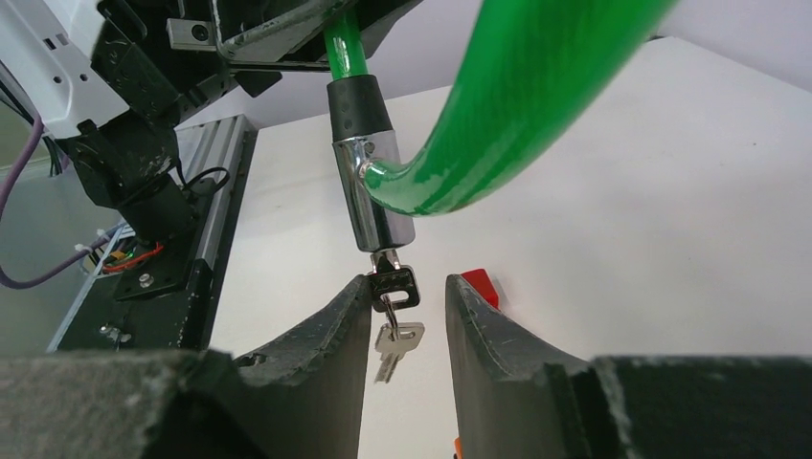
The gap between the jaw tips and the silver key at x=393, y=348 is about 2.5cm.
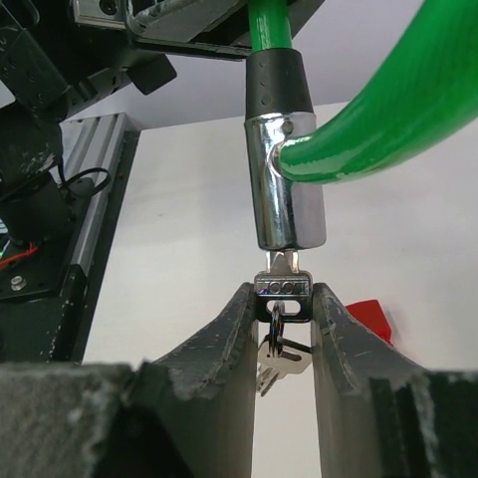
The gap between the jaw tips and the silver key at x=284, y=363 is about 2.7cm.
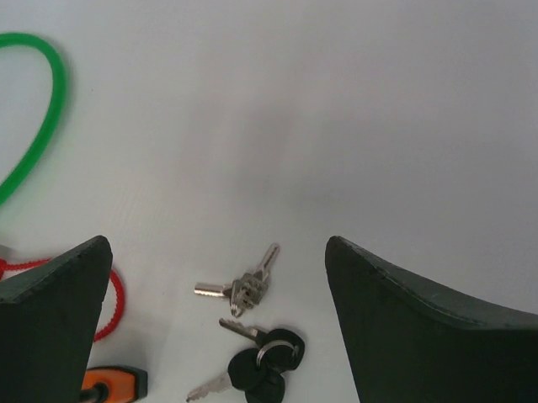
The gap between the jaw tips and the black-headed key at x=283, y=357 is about 10.1cm.
